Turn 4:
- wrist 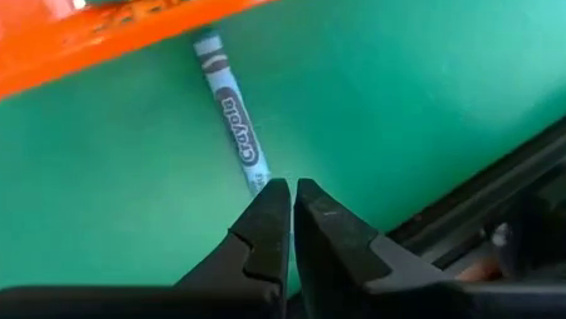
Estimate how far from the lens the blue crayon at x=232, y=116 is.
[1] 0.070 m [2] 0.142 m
2
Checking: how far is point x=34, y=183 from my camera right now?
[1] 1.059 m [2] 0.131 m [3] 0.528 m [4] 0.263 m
2
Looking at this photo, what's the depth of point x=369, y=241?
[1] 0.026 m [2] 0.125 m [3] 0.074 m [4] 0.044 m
3
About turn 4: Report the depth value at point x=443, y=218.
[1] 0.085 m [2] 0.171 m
2
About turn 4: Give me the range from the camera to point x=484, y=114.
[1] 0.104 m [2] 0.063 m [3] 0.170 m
3
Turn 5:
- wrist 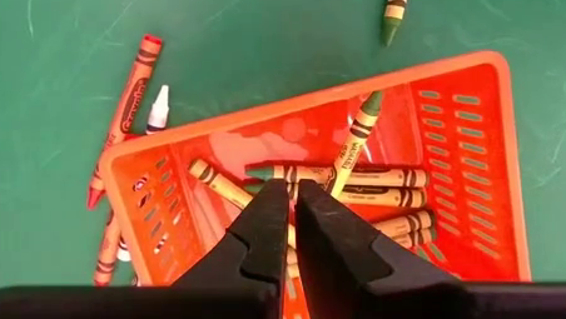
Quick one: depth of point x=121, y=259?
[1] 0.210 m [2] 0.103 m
1
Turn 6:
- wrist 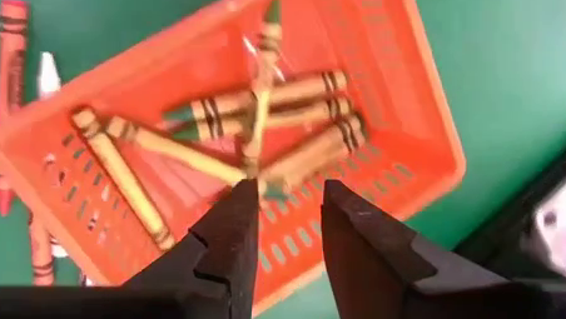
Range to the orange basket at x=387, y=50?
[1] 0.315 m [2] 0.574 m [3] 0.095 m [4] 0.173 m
4
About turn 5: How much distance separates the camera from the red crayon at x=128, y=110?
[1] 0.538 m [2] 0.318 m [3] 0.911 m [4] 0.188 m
4
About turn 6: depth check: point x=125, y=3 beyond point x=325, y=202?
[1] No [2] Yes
2
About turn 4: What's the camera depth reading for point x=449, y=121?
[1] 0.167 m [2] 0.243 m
1
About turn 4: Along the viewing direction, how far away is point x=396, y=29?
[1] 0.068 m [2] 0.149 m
2
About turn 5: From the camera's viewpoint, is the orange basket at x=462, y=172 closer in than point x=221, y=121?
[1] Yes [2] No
2
